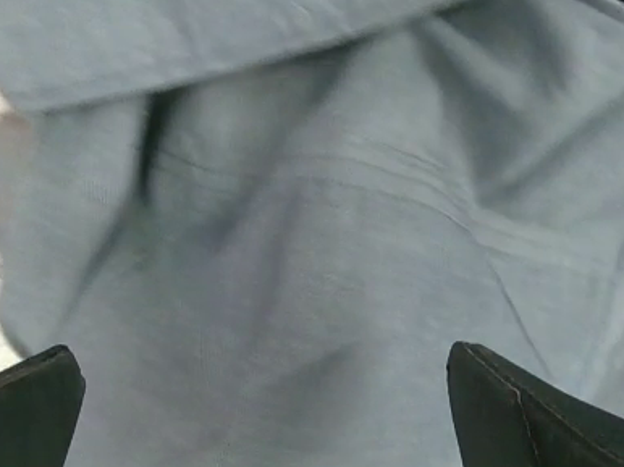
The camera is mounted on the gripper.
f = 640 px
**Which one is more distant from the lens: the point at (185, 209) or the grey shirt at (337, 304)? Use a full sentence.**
Of the point at (185, 209) and the grey shirt at (337, 304), the camera is farther from the point at (185, 209).

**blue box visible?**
No

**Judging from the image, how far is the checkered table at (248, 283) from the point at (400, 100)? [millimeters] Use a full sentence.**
This photo doesn't show any checkered table.

